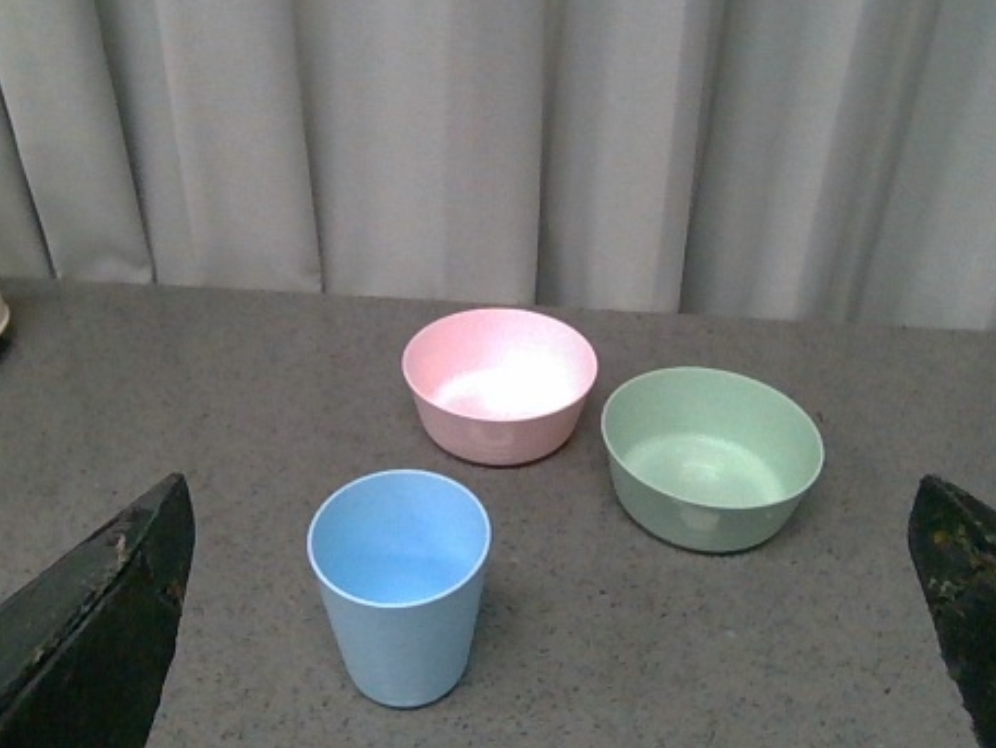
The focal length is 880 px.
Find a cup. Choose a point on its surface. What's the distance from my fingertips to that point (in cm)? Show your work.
Where the fingertips would meet: pixel (530, 498), depth ≈ 10.0 cm
Cup: pixel (400, 542), depth ≈ 41.1 cm
Forward = object depth - fingertip depth = 41.1 - 10.0 = 31.1 cm
Right of the fingertips ≈ -3.7 cm
Down from the fingertips ≈ 9.1 cm
Distance = √(forward² + right² + down²) = √(31.1² + (-3.7)² + 9.1²) = 32.6 cm
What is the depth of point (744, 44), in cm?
61.1
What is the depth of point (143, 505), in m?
0.091
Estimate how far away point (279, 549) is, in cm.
47.1
